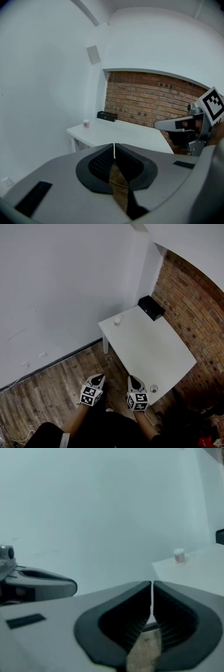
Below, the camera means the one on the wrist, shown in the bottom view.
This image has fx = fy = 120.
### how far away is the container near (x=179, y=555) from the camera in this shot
~498 mm

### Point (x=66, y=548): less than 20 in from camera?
Nope

